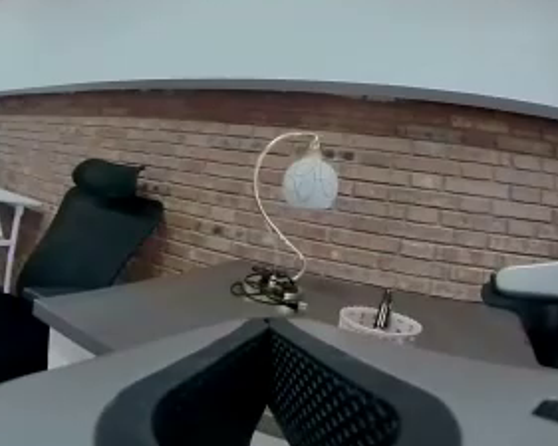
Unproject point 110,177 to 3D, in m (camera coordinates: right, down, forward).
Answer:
(-0.690, -0.169, 1.112)

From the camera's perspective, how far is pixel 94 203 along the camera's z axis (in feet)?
3.875

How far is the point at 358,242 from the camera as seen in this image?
106.2 cm

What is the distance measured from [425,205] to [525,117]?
52.1 cm

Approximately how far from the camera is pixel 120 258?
105.2cm

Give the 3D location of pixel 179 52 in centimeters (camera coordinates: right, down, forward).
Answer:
(-43.3, -73.2, 111.9)

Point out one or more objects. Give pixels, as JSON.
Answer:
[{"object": "holder", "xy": [378, 326]}]

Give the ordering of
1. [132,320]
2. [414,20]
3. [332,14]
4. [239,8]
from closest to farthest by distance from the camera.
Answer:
[132,320]
[414,20]
[332,14]
[239,8]

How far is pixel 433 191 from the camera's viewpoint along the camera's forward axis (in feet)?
3.271

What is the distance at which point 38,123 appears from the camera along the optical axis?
5.051ft

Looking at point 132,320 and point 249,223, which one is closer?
point 132,320

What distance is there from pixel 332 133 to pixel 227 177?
453mm

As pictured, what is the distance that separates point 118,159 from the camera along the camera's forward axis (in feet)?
4.399

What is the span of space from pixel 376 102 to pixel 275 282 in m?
0.773

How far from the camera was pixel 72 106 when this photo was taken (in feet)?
4.769

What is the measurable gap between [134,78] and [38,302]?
1.173 meters

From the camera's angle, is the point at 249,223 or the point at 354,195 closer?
the point at 354,195

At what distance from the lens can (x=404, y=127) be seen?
1.020 m
